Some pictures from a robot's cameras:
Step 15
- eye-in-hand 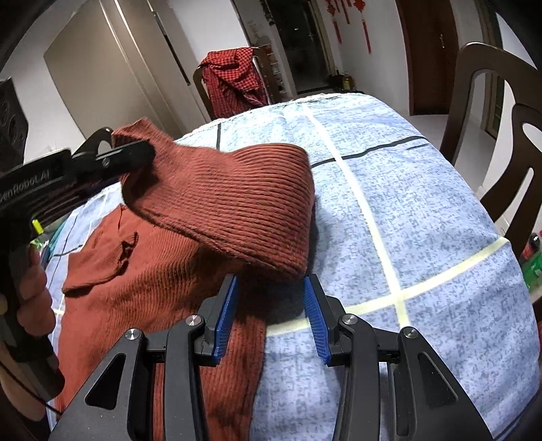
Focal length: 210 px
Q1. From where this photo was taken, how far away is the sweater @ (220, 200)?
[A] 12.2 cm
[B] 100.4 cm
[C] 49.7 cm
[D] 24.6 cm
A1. A

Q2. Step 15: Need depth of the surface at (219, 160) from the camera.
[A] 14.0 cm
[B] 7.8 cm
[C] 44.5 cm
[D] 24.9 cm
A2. A

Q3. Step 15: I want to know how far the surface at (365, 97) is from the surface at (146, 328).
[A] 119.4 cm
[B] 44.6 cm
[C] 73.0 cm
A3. B

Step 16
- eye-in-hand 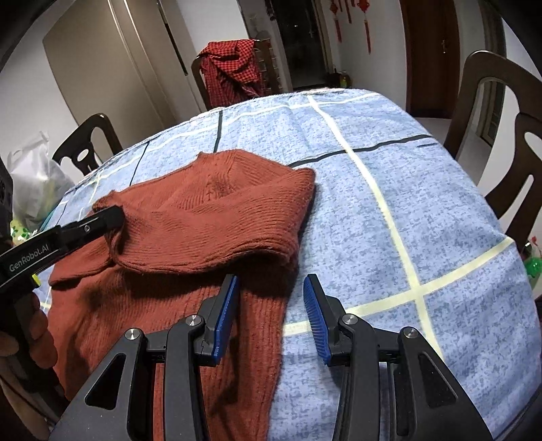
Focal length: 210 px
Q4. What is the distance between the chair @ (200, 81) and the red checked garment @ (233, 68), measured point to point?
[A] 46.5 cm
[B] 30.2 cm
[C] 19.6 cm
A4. C

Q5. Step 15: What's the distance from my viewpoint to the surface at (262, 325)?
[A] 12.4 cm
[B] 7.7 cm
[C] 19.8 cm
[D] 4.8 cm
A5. A

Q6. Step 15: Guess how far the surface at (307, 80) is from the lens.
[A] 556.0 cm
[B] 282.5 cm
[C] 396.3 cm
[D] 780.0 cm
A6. B

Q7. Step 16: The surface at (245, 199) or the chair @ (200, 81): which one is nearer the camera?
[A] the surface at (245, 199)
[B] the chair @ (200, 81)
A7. A

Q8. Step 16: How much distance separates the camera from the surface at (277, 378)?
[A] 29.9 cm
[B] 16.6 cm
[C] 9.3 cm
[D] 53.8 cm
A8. C

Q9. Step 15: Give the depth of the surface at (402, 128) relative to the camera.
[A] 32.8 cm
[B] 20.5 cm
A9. B

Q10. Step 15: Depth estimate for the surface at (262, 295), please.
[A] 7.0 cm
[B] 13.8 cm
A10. B

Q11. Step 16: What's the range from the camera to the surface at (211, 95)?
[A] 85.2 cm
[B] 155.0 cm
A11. A

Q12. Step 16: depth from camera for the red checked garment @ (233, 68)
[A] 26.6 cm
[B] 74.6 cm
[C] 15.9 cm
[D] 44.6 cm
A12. B

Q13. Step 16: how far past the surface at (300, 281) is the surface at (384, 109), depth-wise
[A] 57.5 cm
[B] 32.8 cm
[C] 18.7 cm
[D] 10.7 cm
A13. D

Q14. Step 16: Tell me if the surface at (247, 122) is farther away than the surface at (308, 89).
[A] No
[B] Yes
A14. A

